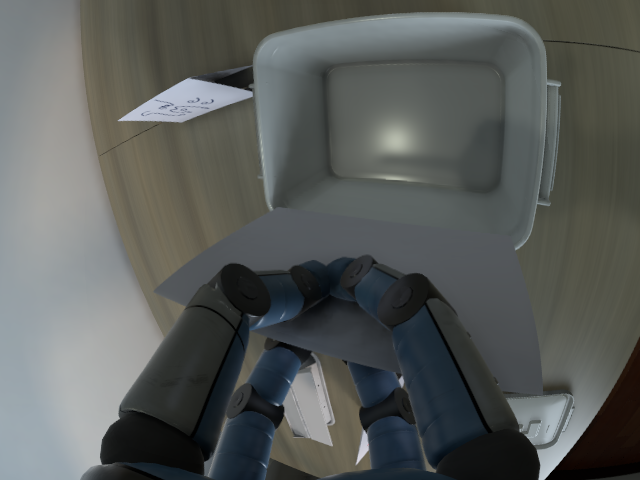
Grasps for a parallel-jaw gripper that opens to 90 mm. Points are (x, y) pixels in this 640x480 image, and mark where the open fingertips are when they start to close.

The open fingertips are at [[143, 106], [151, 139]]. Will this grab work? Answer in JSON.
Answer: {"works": false, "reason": "off_balance"}

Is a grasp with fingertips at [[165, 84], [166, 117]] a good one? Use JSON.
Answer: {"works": true}

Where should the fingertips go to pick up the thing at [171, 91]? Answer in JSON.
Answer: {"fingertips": [[148, 92], [155, 126]]}

